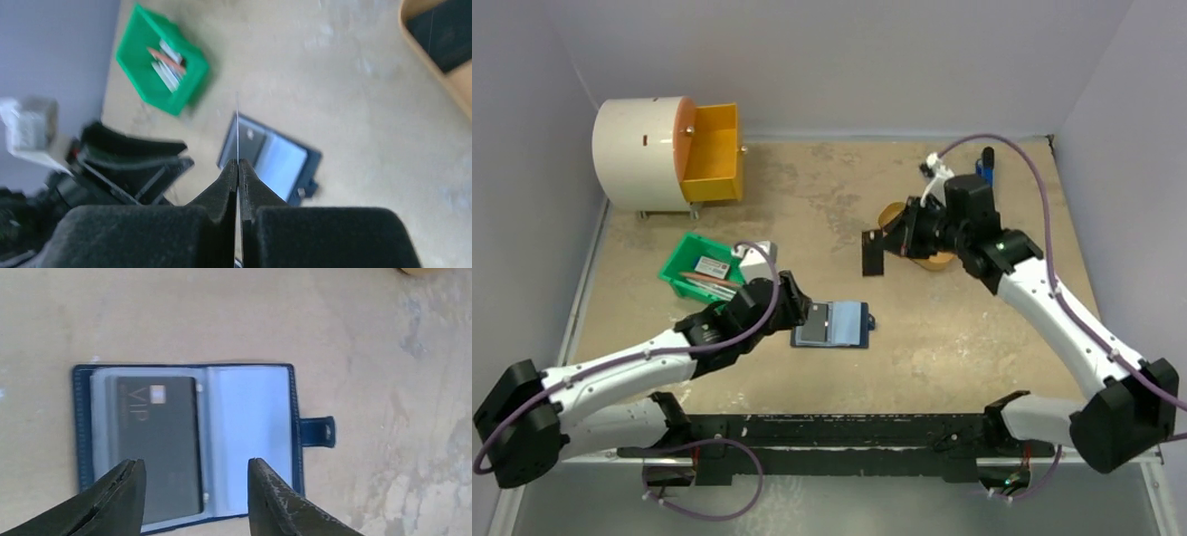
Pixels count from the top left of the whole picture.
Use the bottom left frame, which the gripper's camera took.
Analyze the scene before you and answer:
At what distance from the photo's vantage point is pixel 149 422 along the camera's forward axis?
0.238 metres

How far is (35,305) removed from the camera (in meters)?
0.224

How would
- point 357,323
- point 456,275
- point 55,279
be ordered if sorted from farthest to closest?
point 456,275, point 357,323, point 55,279

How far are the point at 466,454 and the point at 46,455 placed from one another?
387 mm

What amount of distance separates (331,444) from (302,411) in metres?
0.040

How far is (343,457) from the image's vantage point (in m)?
0.332

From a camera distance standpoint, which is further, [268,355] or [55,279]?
[268,355]

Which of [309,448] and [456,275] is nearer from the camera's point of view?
[309,448]

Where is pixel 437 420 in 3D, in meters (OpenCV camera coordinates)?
(0.190, 0.017, 0.396)

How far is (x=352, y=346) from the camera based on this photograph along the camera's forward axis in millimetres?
346

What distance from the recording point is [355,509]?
13.20 inches

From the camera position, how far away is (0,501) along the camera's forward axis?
8.23 inches

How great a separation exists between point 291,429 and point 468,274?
0.299 m

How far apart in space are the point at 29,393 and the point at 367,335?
270mm

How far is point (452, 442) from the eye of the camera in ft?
1.330

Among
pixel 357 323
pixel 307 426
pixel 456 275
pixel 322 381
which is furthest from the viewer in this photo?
pixel 456 275

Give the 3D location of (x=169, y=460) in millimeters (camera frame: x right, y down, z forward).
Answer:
(-40, 34, 242)

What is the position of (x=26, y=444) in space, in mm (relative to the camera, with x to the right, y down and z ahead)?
(-115, 23, 217)

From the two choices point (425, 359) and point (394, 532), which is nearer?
point (394, 532)

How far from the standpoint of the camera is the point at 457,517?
401 millimetres

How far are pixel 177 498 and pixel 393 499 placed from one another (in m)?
0.207

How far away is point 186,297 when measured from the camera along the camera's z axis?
27.2 cm

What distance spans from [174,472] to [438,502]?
272 mm
